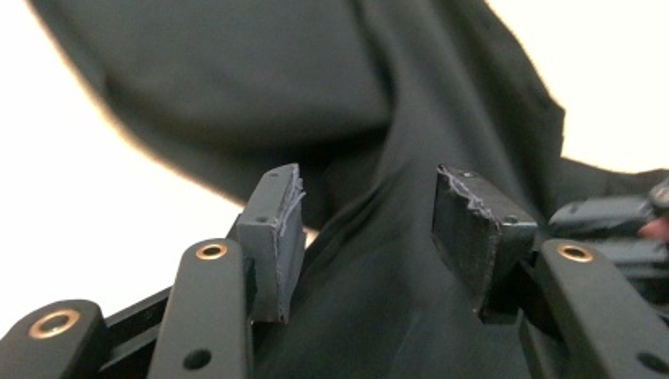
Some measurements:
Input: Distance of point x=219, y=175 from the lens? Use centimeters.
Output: It's roughly 18.1 centimeters from the lens.
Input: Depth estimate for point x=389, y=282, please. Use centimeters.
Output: I'd say 17.3 centimeters.
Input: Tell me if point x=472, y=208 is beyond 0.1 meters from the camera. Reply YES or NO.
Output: NO
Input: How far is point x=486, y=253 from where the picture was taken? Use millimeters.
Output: 77 millimeters or so.
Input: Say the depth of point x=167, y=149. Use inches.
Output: Close to 6.8 inches.
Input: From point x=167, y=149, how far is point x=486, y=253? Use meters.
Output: My estimate is 0.154 meters.
